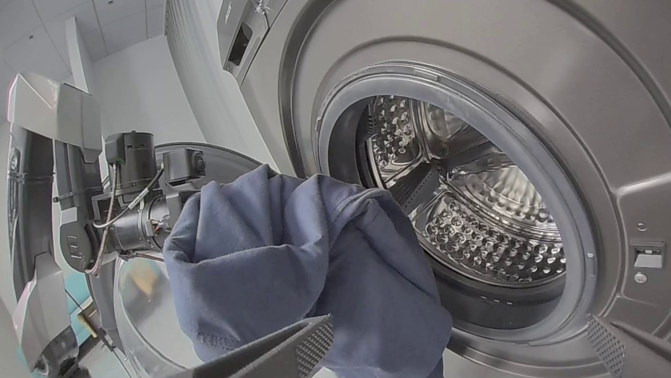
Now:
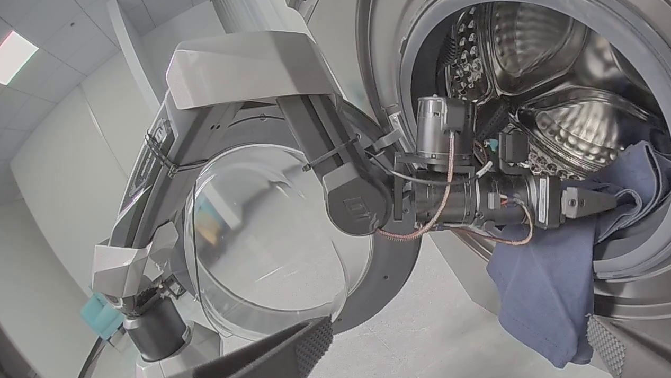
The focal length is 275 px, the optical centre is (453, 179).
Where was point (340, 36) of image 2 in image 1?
[268, 106]
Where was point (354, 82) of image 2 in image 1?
[280, 148]
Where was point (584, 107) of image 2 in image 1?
[513, 170]
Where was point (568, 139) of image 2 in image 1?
[498, 199]
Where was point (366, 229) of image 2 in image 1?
moved
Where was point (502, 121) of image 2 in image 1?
[433, 183]
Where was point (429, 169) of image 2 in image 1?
moved
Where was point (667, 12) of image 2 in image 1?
[542, 110]
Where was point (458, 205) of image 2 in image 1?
moved
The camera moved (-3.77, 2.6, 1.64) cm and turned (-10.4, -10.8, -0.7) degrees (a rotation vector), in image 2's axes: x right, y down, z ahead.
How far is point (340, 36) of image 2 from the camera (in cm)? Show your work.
Same point in image 1: (268, 106)
Lens distortion: too large to triangulate
Depth: about 32.3 cm
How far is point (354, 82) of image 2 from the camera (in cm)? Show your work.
Same point in image 1: (280, 148)
Lens distortion: too large to triangulate
Depth: about 38.0 cm
